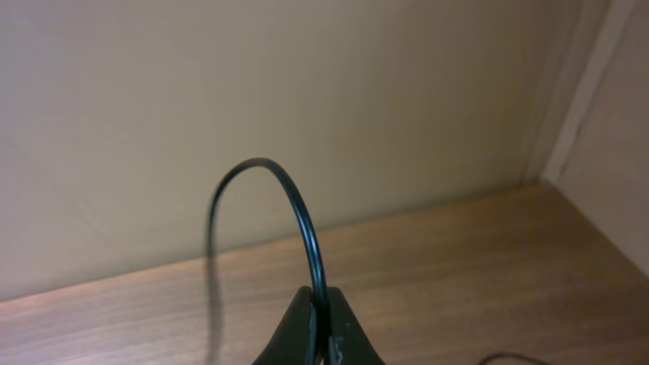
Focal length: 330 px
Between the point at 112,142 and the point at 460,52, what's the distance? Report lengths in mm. 471
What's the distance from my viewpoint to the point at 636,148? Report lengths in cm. 41.1
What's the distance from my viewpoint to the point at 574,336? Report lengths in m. 0.398
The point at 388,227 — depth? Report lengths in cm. 56.7
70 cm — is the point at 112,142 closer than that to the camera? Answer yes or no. yes
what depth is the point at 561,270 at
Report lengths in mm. 461
